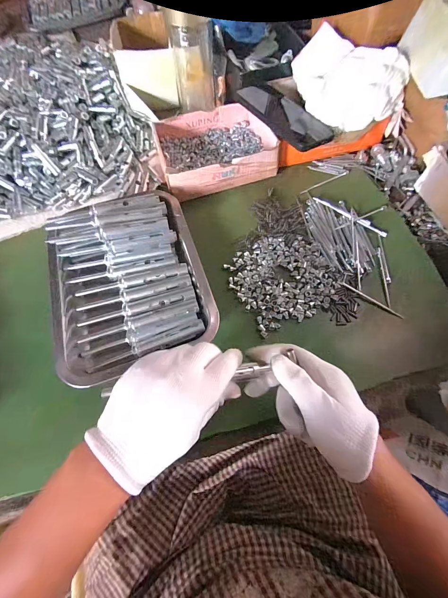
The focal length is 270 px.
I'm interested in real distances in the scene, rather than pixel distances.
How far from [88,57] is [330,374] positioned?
0.687 metres

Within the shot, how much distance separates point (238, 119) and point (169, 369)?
45.6 centimetres

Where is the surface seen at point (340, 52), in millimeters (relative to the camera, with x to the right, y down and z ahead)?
(174, -367, 410)

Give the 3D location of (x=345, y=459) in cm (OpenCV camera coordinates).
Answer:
(9.7, 12.8, 22.1)

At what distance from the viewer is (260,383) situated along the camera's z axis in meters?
0.277

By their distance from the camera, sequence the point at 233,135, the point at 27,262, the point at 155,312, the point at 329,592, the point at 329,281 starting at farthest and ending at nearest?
1. the point at 233,135
2. the point at 27,262
3. the point at 329,281
4. the point at 155,312
5. the point at 329,592

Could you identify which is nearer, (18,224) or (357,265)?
(357,265)

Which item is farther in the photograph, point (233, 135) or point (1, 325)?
point (233, 135)

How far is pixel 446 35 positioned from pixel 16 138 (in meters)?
0.619

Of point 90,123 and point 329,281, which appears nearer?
point 329,281

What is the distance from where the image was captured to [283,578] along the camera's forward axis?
24.1 cm

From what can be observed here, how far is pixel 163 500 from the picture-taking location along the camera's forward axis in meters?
0.393

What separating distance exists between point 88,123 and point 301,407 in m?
0.556

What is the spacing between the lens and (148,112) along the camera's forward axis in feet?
1.611

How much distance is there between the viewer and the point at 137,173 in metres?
0.455

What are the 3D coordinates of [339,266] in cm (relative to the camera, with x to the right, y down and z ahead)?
(15.6, -4.4, 37.3)

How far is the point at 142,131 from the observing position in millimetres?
498

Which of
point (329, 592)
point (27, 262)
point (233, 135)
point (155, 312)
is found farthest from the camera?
point (233, 135)

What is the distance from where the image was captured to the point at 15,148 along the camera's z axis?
452mm

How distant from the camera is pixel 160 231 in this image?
0.364 m

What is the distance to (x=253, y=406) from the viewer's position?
0.306 metres

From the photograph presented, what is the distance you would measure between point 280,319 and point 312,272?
0.267 ft

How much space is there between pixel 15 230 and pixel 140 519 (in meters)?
0.461
